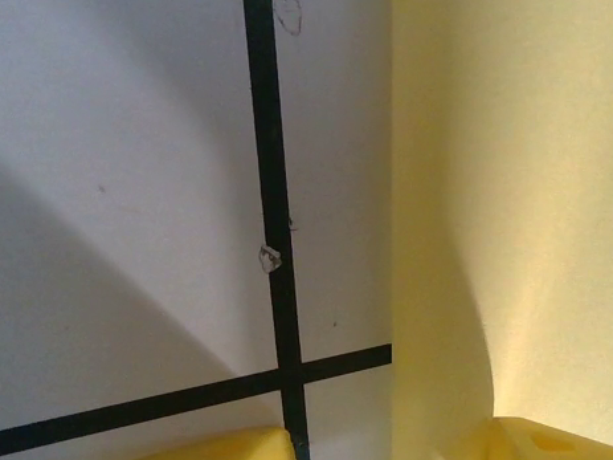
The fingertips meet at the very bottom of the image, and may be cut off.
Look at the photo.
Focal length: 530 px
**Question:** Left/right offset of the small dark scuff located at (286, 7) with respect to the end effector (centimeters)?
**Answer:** left by 1.3

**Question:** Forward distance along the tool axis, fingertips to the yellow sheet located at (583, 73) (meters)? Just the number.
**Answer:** 0.025

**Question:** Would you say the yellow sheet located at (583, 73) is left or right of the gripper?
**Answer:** right

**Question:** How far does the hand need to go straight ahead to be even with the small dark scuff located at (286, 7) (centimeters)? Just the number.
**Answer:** 1.1

